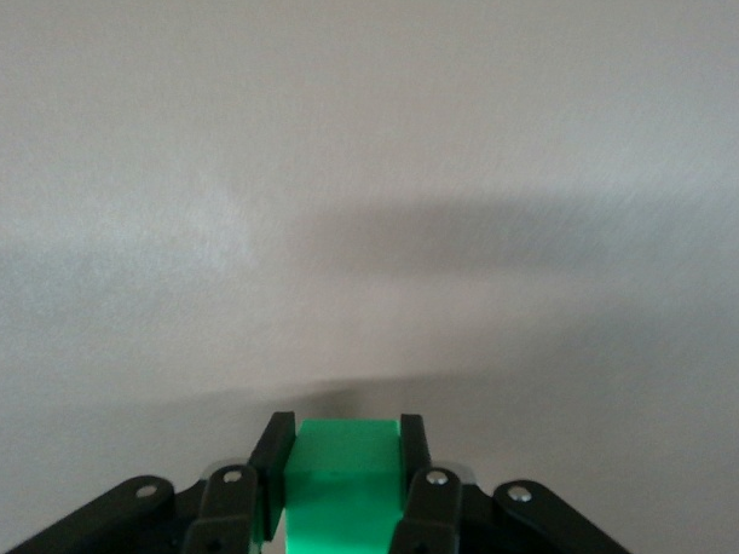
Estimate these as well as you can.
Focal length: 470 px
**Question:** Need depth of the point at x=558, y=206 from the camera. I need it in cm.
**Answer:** 18.6

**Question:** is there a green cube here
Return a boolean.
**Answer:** true

